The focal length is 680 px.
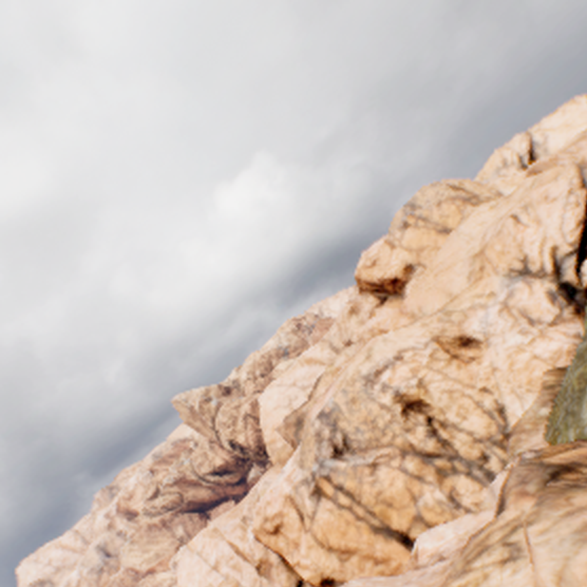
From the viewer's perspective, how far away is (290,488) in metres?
51.0

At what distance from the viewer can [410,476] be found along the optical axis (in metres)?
44.4

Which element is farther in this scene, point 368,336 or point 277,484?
point 368,336

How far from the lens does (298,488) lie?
49.2 meters

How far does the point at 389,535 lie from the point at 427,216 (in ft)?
117

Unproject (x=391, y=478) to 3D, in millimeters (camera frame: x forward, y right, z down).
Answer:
(44670, 6716, 12769)

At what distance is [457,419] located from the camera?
45482mm

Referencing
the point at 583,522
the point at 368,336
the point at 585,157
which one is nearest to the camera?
the point at 583,522

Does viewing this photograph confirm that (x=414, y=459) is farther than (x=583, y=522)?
Yes

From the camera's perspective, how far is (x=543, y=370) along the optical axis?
1769 inches

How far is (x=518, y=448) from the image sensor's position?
38399 millimetres

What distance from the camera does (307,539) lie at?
48379 mm

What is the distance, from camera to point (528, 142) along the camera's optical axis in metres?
80.1

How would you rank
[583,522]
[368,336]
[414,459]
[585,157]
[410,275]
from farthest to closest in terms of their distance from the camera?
1. [410,275]
2. [368,336]
3. [585,157]
4. [414,459]
5. [583,522]

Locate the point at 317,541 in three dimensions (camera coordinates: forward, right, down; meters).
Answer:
(47.65, 1.84, 18.48)

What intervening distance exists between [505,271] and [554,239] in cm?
405

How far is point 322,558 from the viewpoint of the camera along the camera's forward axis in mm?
47519

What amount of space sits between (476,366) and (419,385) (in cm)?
427

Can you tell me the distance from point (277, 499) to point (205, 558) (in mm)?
25431

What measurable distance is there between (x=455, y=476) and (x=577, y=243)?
58.7 feet

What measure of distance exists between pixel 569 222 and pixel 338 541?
2742cm

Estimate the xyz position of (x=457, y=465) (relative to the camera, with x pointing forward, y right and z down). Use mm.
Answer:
(44065, 10966, 11705)

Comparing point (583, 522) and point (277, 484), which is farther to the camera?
point (277, 484)
